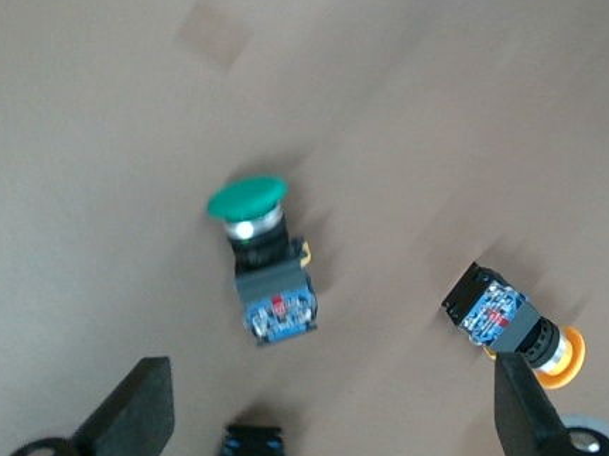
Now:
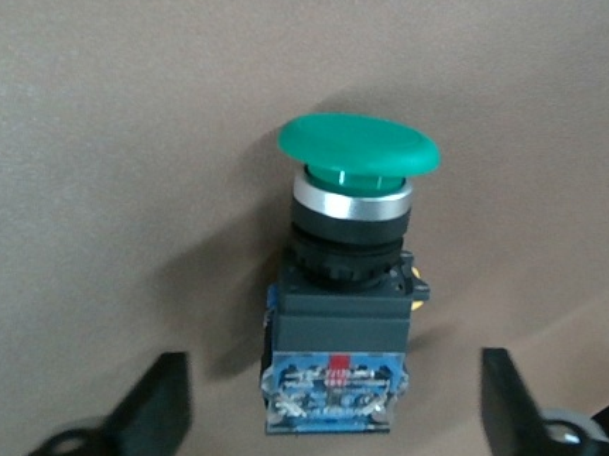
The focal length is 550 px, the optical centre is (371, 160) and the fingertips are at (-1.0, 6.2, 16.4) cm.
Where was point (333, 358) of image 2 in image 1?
[273, 299]
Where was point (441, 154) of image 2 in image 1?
[287, 185]
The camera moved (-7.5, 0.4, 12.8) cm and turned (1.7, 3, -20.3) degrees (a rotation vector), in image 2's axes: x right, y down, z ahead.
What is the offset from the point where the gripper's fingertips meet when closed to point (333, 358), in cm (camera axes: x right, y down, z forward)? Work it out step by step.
Same point in image 1: (273, 299)
Lens distortion: small
Corrected for the turn = (273, 299) rotated by (-1.7, -3, 20.3) degrees = (197, 269)
Shift in x = 197 - 333 = -136 px
Pixels from centre = 197 - 371 = -174 px
Depth = (focal length × move right - pixels from centre × move ahead) / shift = (550 × (-7.5) - (-174) × 12.8) / (-136) = (-4125 - (-2227.2)) / (-136) = -1897.8 / (-136) = 14.0 cm
Right of the camera = (x - centre x) × depth / focal length = (333 - 371) × 14.0 / 550 = -1.0 cm
Down from the camera = (y - centre y) × depth / focal length = (358 - 160) × 14.0 / 550 = 5.0 cm
From the fingertips = (right, down, depth) - fingertips = (-1.0, 5.0, 14.0) - (-1.0, 6.2, 16.4) = (0.0, -1.2, -2.4) cm
Would closing now pinch that exact spot? maybe
